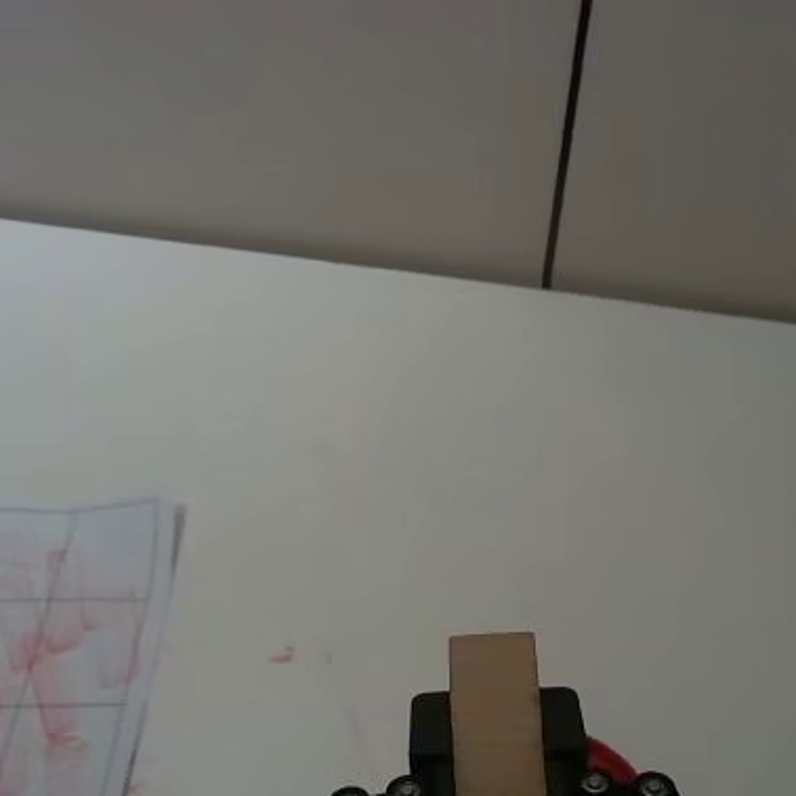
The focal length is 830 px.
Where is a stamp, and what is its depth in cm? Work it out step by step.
Position in the image: (496, 752)
Edge pixels: (454, 760), (542, 755)
Apparent size = sqrt((542 - 454)**2 + (760 - 755)**2) = 88 px
Real size ~ 1.6 cm
Depth = focal length * real size / apparent size = 830 * 1.6 / 88 = 15.1 cm
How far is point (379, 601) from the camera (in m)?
0.290
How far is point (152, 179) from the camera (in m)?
0.398
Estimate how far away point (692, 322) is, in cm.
38.5
